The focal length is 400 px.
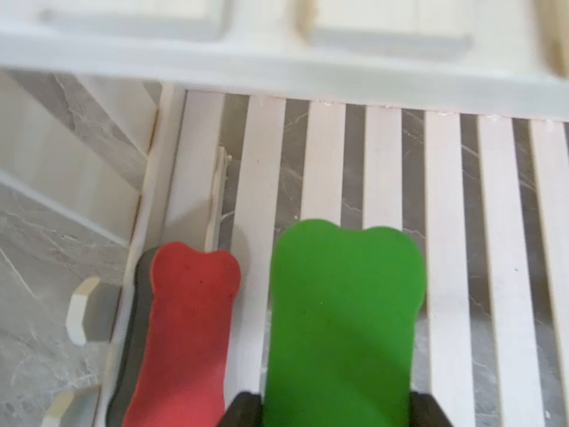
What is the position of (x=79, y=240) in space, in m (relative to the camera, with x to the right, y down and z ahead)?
(-0.157, 0.019, 0.329)

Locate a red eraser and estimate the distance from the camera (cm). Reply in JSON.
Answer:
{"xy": [182, 350], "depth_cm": 15.7}

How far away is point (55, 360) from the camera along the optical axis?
12.09 inches

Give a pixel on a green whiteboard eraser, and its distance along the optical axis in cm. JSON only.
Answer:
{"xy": [341, 338], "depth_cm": 9.2}

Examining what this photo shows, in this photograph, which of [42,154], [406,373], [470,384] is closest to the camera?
[406,373]

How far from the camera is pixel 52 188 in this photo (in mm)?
119

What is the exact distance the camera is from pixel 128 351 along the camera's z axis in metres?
0.159

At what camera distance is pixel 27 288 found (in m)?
0.321

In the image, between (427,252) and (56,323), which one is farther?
(56,323)

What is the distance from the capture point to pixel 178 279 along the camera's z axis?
0.161m

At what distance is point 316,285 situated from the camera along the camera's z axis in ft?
0.314

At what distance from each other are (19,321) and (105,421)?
20.5 cm

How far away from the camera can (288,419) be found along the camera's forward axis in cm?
8.9

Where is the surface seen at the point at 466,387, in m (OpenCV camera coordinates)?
(0.079, 0.070, 0.165)

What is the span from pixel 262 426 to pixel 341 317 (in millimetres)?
28

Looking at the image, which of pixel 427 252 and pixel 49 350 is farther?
pixel 49 350

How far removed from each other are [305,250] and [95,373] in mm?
266

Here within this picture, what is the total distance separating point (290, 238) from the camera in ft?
0.327

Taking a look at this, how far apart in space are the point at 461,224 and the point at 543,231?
0.139 feet
